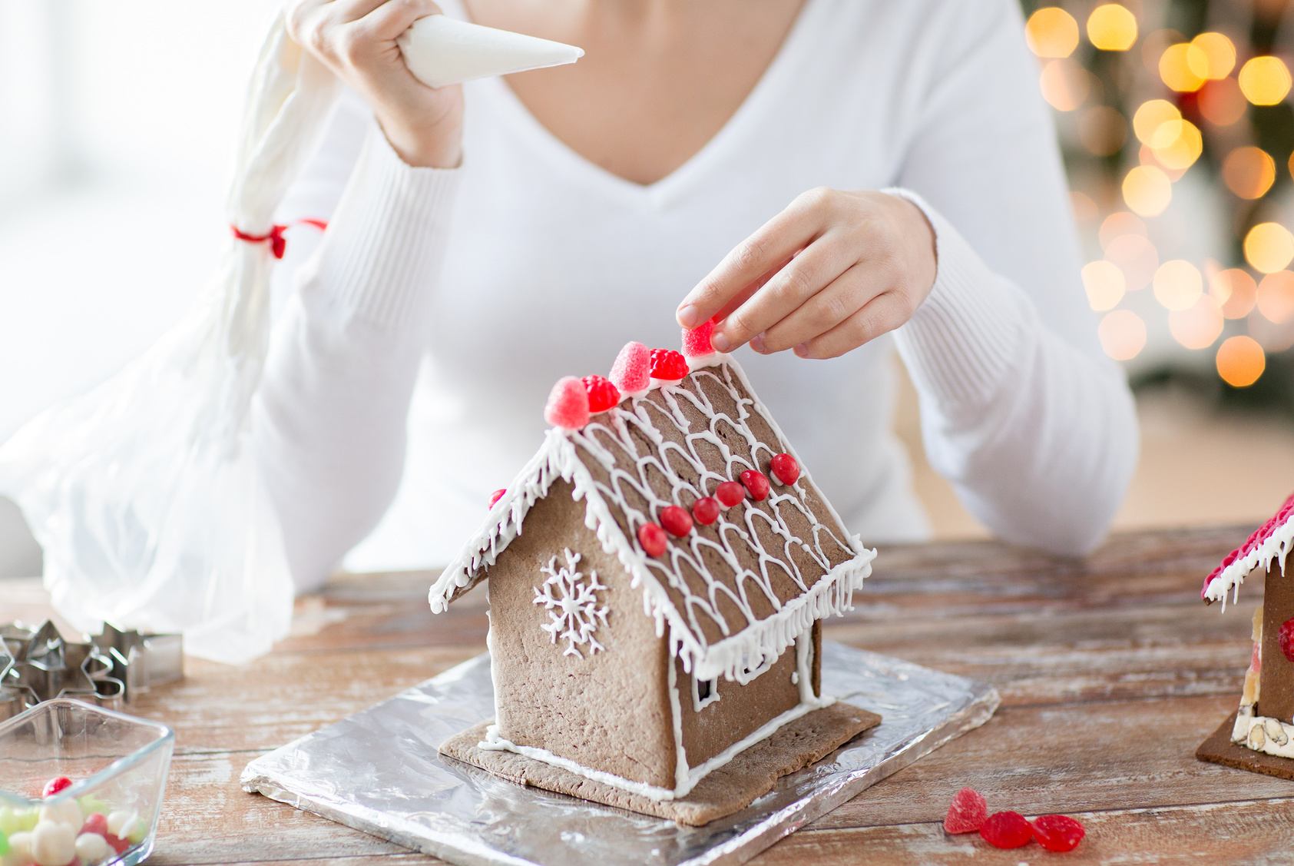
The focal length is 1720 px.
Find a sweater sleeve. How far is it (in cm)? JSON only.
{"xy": [349, 359], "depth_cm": 96.3}
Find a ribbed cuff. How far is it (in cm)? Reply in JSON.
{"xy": [963, 323], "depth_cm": 90.3}
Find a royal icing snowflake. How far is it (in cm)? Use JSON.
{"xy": [570, 605], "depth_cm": 74.1}
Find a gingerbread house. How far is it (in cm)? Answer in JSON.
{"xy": [659, 595], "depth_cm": 70.0}
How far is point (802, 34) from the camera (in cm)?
105.1
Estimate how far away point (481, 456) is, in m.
1.114
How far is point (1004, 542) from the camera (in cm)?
109.1
